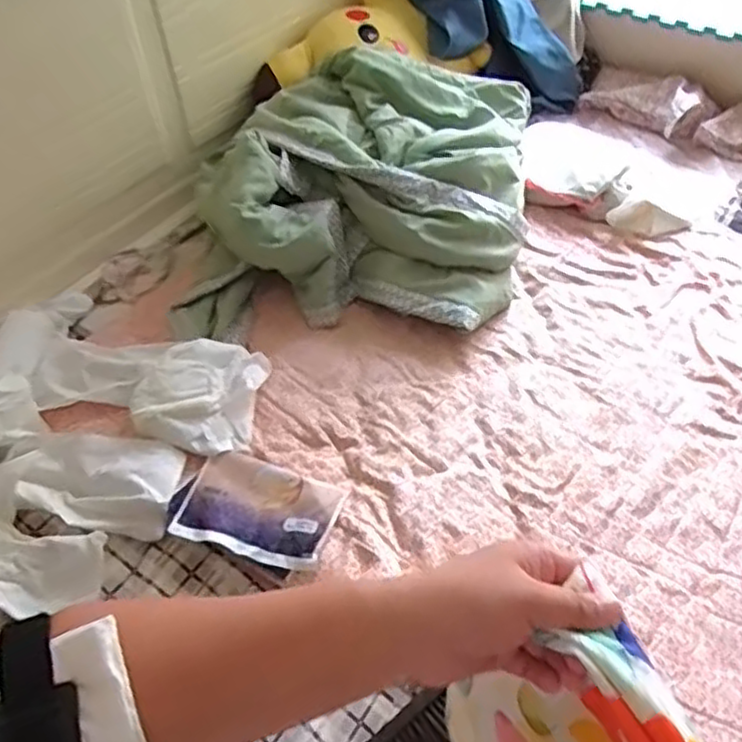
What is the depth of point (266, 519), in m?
0.909
